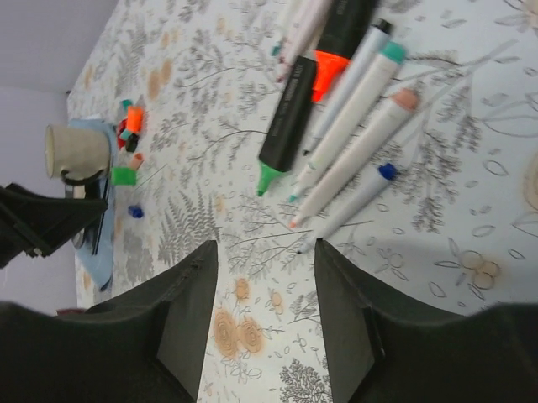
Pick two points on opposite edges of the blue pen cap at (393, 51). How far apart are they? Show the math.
True size ≈ 1.1 cm
Edges: (385, 47), (404, 57)
Size in pixels = √((404 - 385)² + (57 - 47)²) = 21 px
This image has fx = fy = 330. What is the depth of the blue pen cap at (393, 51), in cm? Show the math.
Distance = focal length · true size / size in pixels = 330 · 1.1 / 21 = 17.3 cm
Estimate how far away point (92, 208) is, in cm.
41.4
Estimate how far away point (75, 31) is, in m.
0.614
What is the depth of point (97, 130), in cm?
58.6
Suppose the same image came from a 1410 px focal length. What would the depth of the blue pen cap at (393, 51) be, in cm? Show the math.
Distance = focal length · true size / size in pixels = 1410 · 1.1 / 21 = 73.9 cm
